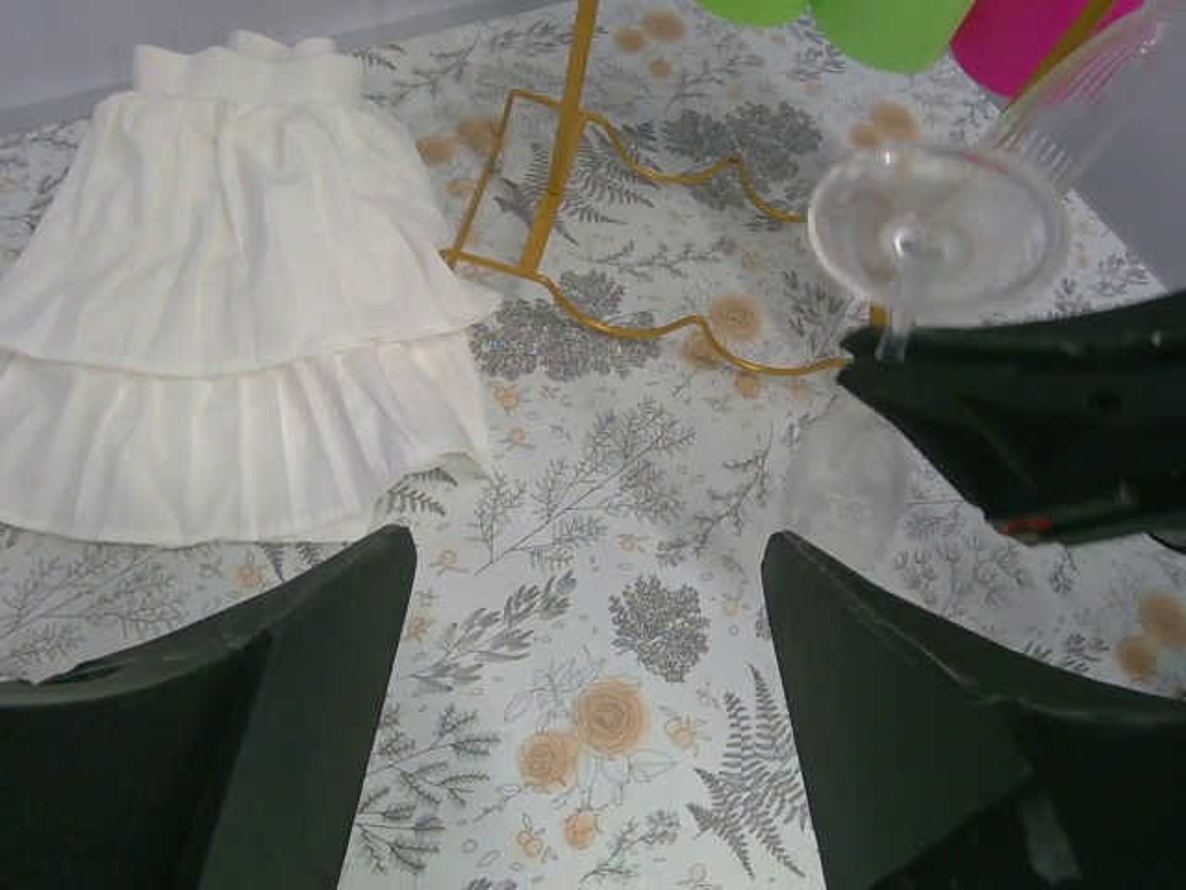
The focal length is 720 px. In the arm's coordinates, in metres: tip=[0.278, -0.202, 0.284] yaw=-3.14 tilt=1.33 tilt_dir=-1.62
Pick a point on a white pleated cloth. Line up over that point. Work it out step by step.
White pleated cloth: pixel (236, 316)
Where the gripper would land: (493, 700)
Offset right in the image ≈ -0.159 m
Offset up in the image ≈ 0.196 m
Image right, in the arm's axes = (cos(yaw), sin(yaw)) = (cos(-3.14), sin(-3.14)) = (-1.000, -0.002)
Image up, in the arm's axes = (-sin(yaw), cos(yaw)) = (0.002, -1.000)
Move = offset right × image right + offset up × image up = -0.159 × (-1.000, -0.002) + 0.196 × (0.002, -1.000) = (0.159, -0.196) m
Goal = tip + move = (0.278, -0.202) + (0.159, -0.196) = (0.437, -0.398) m
Distance to move = √(0.159² + (-0.196)²) = 0.252 m
Already lined up (within 0.02 m)? 0.252 ≥ 0.02, so no
